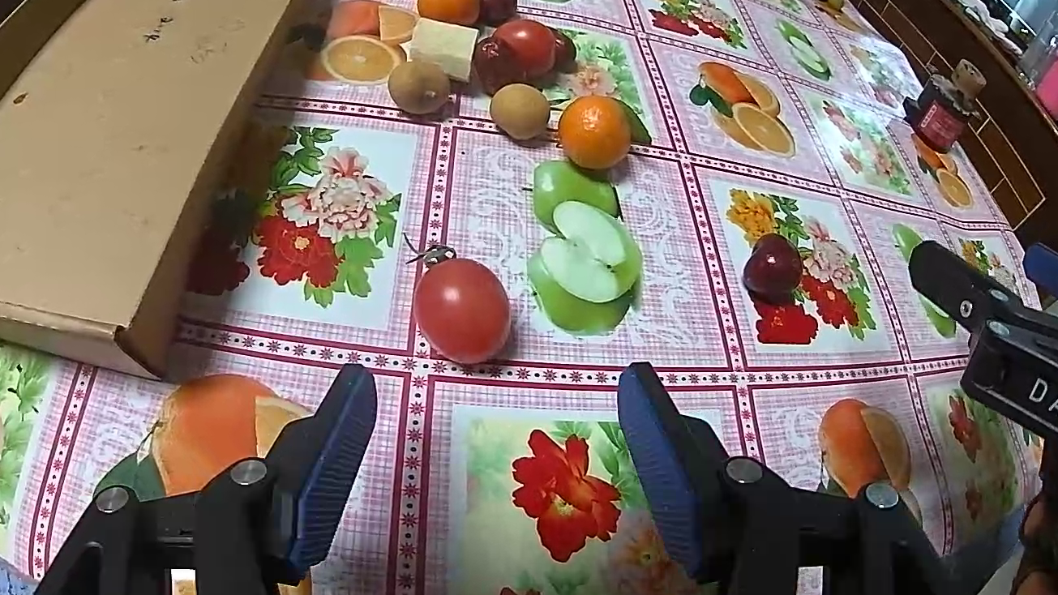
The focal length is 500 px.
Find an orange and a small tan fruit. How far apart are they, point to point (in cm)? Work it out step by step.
Orange: pixel (594, 137), depth ≈ 21.2 cm
Small tan fruit: pixel (419, 86), depth ≈ 21.8 cm
Gap across the image ≈ 8.2 cm
Depth gap = 21.8 - 21.2 = 0.6 cm
Distance = √(gap across the image² + depth gap²) = √(8.2² + 0.6²) = 8.2 cm
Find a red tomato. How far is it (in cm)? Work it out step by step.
Pixel: (460, 301)
Edges: (432, 267), (495, 354)
Span in pixels = √((495 - 432)² + (354 - 267)²) = 107 px
Actual span ≈ 3.3 cm
Distance = focal length · actual span / span in pixels = 500 · 3.3 / 107 = 15.4 cm
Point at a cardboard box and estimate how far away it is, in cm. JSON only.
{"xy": [153, 97], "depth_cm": 20.5}
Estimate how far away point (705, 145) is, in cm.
26.0
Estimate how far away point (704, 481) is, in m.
0.072
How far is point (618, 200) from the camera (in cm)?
22.5
